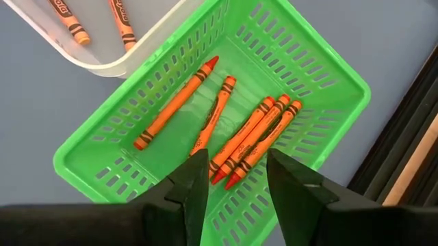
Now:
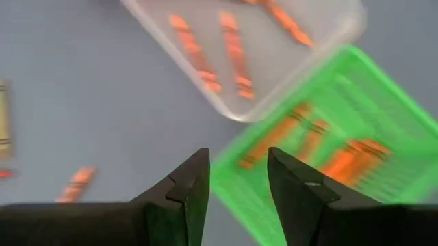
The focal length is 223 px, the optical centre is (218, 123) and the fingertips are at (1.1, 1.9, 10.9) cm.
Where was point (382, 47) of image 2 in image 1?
out of view
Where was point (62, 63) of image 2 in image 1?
out of view
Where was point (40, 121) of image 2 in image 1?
out of view
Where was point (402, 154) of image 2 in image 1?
[317, 107]
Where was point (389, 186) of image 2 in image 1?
[306, 143]
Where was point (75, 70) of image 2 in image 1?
out of view
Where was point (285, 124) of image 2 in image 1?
[188, 86]
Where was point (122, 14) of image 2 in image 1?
out of view
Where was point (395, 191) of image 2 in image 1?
[313, 147]
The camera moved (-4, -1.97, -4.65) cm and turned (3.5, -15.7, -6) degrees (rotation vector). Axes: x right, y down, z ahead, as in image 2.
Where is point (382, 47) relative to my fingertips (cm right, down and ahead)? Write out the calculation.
In image 1: out of view, so can't triangulate
Depth by eye ≈ 21.6 cm
Right of the camera ≈ 16.1 cm
Down from the camera ≈ -7.5 cm
Offset = (right, down, depth) − fingertips = (16.1, -7.5, 21.6) − (1.1, 1.9, 10.9) = (15.0, -9.4, 10.7) cm
Would closing now pinch that exact spot? no
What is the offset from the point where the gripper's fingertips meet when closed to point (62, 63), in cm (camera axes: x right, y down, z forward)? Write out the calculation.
In image 1: out of view, so can't triangulate
Depth by eye ≈ 24.4 cm
Right of the camera ≈ -17.3 cm
Down from the camera ≈ -6.6 cm
Offset = (right, down, depth) − fingertips = (-17.3, -6.6, 24.4) − (1.1, 1.9, 10.9) = (-18.4, -8.5, 13.5) cm
Would closing now pinch that exact spot? no
